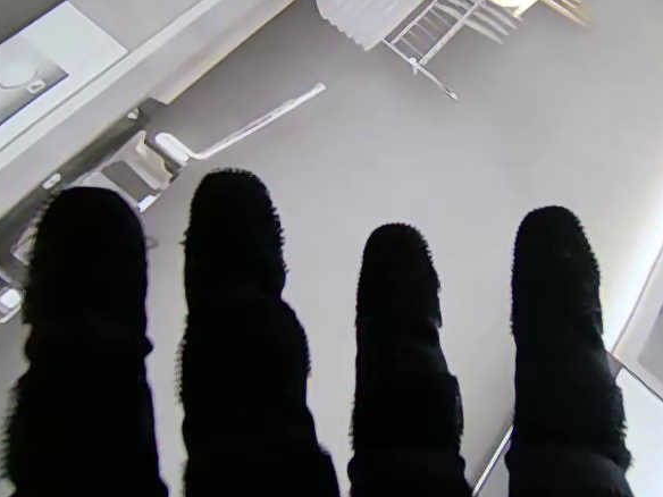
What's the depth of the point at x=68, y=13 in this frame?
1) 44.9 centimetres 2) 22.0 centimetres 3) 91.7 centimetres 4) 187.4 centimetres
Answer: 1)
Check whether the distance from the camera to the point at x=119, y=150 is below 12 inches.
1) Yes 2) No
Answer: 2)
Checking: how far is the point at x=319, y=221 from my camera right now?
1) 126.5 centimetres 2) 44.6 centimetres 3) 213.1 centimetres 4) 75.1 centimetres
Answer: 2)
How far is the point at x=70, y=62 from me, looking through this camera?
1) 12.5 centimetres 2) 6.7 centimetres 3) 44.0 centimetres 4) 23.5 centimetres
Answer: 3)
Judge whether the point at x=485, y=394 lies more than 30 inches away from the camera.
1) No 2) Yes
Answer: 1)
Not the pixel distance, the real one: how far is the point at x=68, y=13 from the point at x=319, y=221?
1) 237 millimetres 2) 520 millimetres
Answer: 1)
